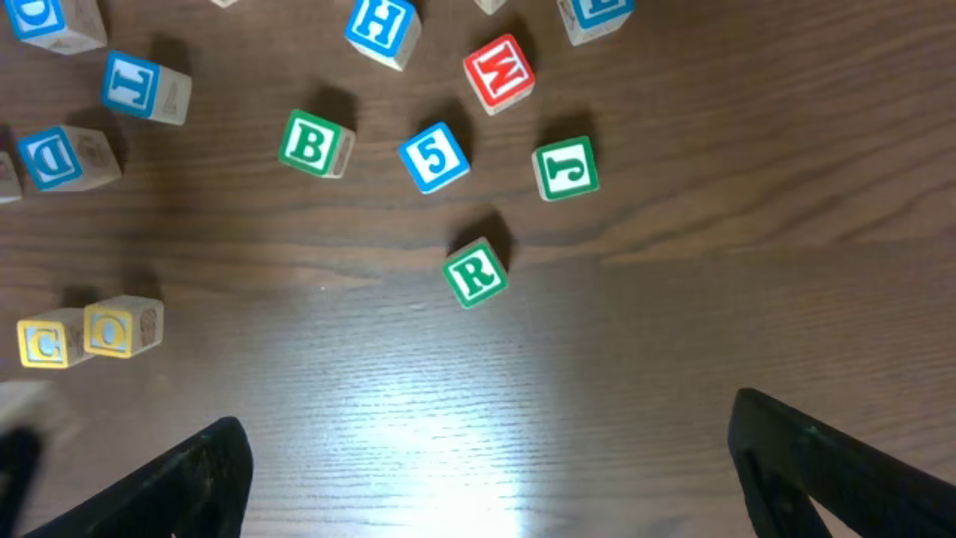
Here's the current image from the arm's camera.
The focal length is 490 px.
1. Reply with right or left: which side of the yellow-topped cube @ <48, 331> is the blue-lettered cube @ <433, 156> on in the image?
right
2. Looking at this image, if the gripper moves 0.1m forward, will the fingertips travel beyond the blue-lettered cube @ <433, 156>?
no
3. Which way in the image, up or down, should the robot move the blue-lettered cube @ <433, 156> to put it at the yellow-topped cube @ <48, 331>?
down
